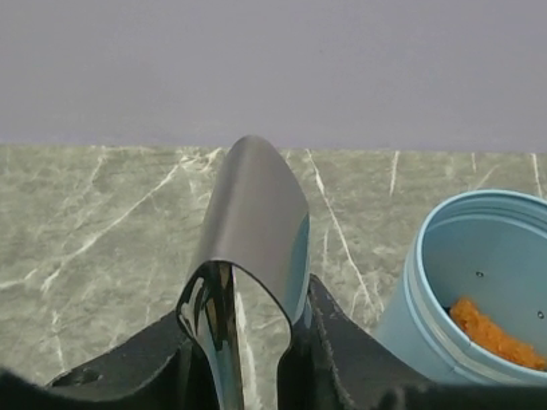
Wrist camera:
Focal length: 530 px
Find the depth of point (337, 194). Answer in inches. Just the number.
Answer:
18.8
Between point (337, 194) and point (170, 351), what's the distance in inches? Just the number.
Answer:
15.7
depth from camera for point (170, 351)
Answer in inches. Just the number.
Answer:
3.4
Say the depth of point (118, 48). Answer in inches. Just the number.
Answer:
17.2
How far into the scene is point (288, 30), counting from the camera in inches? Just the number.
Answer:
17.1
